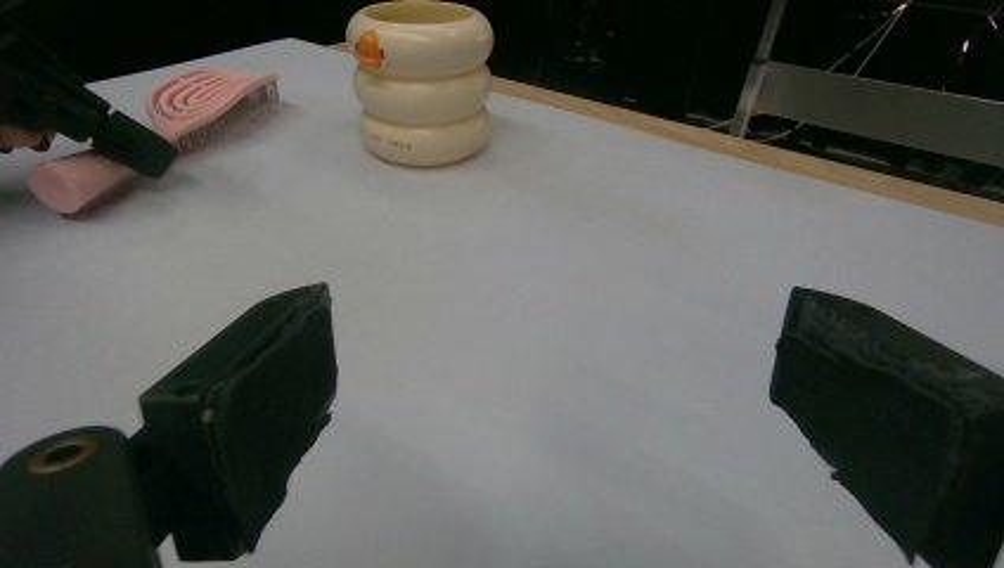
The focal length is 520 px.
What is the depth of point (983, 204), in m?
0.406
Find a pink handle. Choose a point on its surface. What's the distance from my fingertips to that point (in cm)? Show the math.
Where the fingertips would meet: at (541, 313), depth ≈ 11.2 cm
Pink handle: at (72, 183), depth ≈ 30.0 cm
Ahead = object depth − fingertip depth = 30.0 − 11.2 = 18.8 cm
Right of the fingertips ≈ -26.1 cm
Down from the fingertips ≈ -6.5 cm
Straight-line distance = √(ahead² + right² + down²) = √(18.8² + (-26.1)² + (-6.5)²) = 32.8 cm
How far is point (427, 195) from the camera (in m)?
0.354
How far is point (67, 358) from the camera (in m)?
0.230
